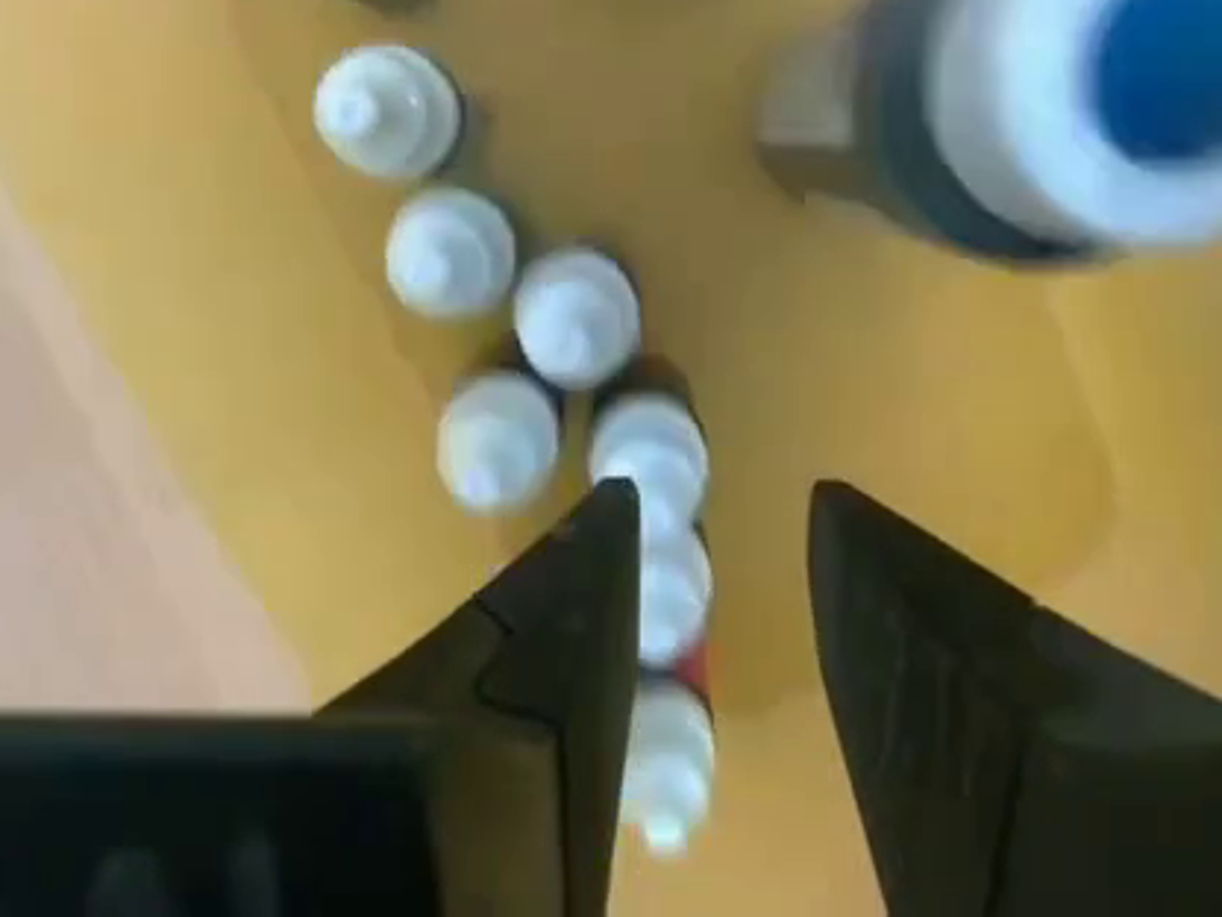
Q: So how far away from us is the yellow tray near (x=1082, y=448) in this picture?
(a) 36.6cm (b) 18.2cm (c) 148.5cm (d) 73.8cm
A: b
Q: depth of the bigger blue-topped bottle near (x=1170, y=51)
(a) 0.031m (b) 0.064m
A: b
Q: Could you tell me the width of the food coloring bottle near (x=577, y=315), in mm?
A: 18mm
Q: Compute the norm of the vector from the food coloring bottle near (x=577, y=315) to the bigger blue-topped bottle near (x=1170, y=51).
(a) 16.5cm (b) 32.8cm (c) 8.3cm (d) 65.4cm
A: c
